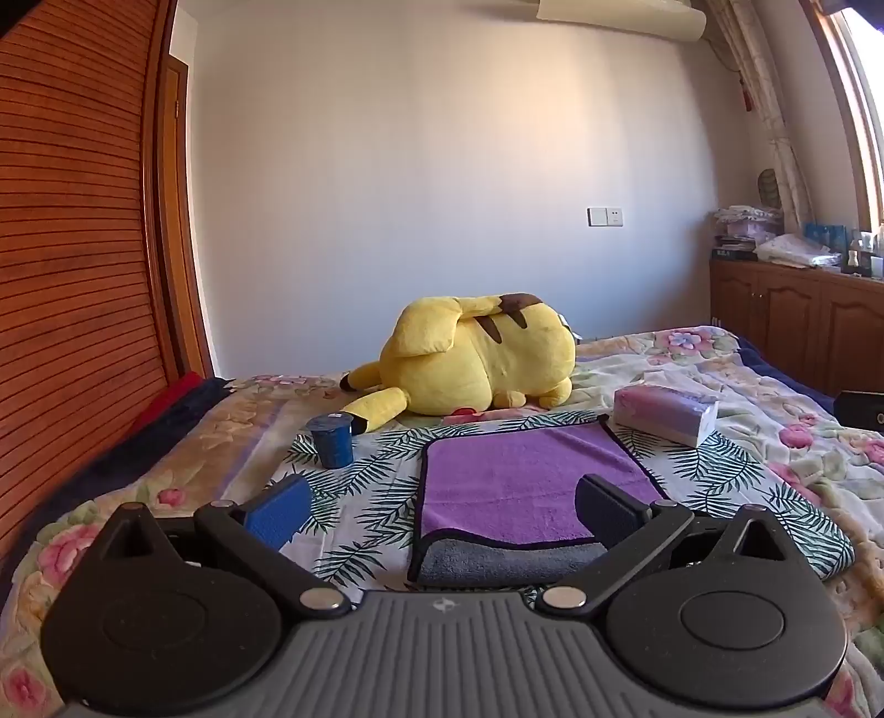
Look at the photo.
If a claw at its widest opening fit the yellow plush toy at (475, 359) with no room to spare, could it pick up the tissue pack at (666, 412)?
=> yes
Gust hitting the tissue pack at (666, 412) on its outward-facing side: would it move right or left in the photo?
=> left
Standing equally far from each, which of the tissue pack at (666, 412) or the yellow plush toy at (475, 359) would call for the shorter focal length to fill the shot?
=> the yellow plush toy
